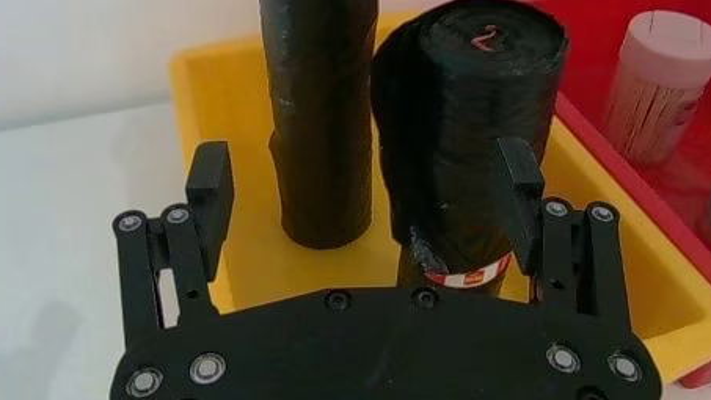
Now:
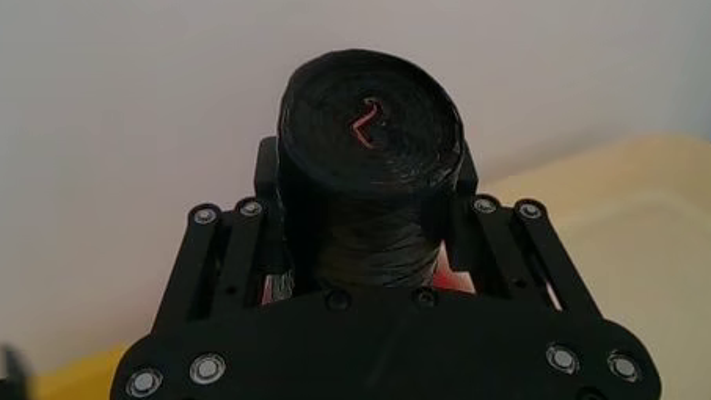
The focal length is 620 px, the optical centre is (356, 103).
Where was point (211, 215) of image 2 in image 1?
on the gripper
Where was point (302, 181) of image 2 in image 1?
moved
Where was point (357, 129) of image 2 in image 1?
moved
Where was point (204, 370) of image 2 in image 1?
on the gripper
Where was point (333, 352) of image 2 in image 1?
on the gripper
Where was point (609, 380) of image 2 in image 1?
on the gripper
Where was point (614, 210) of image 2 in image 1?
out of view
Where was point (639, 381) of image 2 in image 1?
on the gripper
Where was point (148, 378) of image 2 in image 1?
on the gripper
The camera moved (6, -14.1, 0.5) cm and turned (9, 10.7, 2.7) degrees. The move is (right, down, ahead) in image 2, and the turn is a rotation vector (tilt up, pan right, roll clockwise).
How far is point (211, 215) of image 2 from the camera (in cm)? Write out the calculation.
Match in image 1: it moves with the camera, so can't triangulate
Estimated depth ≈ 15.1 cm
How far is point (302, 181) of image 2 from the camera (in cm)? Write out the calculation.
Match in image 1: it moved, so can't triangulate
Estimated depth ≈ 14.6 cm
